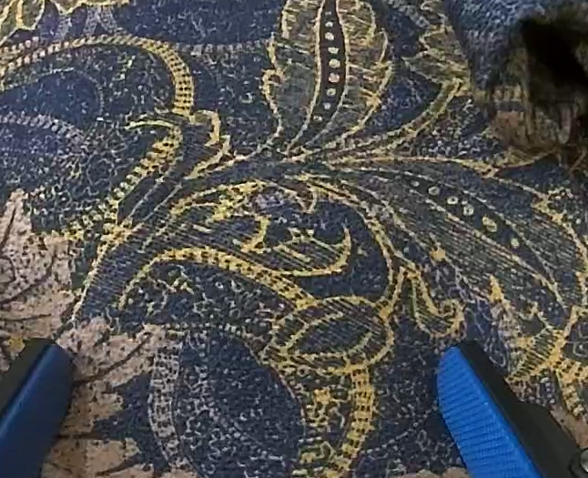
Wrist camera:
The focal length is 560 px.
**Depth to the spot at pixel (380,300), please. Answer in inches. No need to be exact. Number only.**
5

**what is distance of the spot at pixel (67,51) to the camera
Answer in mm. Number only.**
140

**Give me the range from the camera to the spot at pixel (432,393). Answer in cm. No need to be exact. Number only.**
11

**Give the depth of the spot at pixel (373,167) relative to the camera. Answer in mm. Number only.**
132

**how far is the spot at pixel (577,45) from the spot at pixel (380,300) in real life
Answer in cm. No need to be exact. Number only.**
8

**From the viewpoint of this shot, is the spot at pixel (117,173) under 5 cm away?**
No

